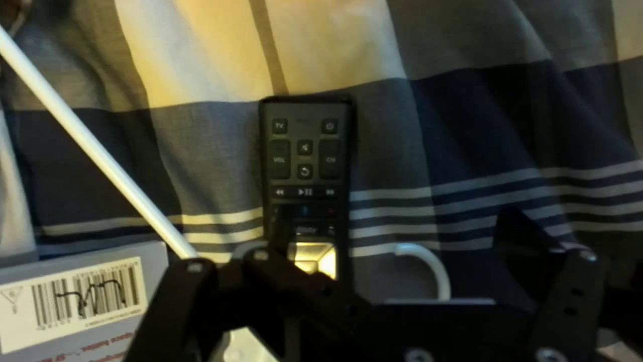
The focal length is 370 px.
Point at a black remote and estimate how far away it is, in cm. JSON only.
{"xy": [307, 122], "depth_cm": 19.4}
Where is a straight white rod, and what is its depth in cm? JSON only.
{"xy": [12, 53], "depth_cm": 15.1}
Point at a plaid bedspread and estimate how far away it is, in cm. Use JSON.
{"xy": [492, 84], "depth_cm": 20.5}
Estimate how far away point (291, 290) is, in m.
0.091
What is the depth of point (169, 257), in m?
0.197
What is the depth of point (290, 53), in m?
0.201
